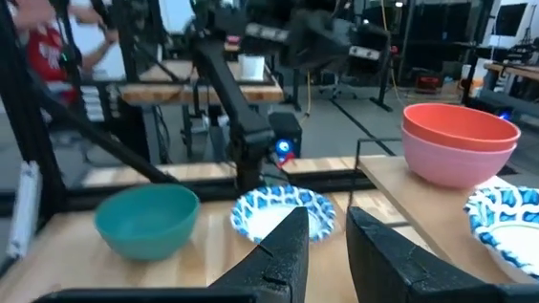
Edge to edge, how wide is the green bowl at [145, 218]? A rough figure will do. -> Maybe 15 cm.
